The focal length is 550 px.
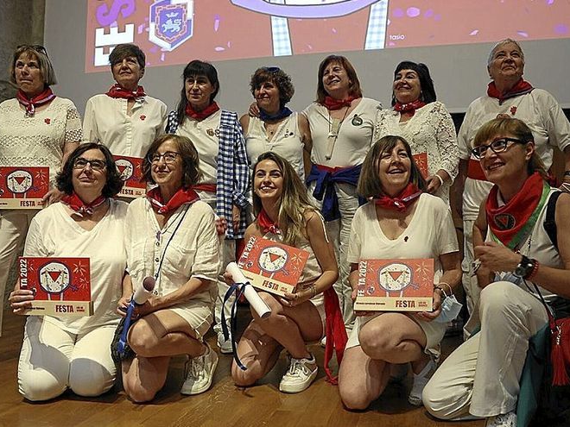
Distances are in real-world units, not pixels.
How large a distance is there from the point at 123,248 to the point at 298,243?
78 centimetres

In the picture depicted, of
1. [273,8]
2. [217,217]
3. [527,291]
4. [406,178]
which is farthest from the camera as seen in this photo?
[273,8]

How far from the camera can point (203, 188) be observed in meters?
3.07

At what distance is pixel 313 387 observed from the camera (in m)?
2.44

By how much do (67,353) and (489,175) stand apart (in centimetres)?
185

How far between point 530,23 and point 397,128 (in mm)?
1793

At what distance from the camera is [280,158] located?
2.55 metres

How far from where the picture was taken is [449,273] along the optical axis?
2277 mm

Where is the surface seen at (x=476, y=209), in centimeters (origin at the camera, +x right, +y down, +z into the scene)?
(102, -2, 291)

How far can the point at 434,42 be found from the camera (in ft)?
13.5

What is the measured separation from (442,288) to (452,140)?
1.07m

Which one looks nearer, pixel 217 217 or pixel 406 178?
pixel 406 178

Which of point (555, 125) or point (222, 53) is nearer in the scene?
point (555, 125)

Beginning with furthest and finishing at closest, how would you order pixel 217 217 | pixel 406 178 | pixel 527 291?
1. pixel 217 217
2. pixel 406 178
3. pixel 527 291

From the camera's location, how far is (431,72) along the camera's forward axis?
4157mm

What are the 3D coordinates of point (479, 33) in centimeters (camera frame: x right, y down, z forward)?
(144, -133, 402)

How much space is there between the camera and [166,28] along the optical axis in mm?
4704

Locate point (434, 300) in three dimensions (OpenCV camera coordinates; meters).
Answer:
(0.58, 0.34, 2.11)

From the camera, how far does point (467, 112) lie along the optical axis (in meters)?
3.05

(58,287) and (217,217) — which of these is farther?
(217,217)

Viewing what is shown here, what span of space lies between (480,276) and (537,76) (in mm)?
2486

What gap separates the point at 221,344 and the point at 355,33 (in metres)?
2.60

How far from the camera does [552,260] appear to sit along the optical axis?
191 cm
